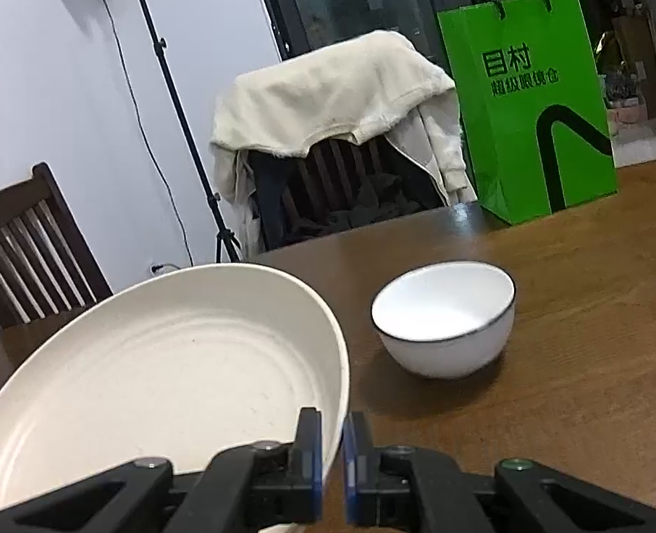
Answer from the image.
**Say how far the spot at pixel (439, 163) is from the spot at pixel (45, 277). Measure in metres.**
1.061 m

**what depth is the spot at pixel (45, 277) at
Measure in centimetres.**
115.7 cm

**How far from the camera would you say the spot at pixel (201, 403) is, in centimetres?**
21.4 cm

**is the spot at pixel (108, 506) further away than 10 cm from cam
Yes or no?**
no

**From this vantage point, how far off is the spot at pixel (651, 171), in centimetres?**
68.6 cm

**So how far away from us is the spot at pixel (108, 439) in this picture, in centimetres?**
21.1 cm

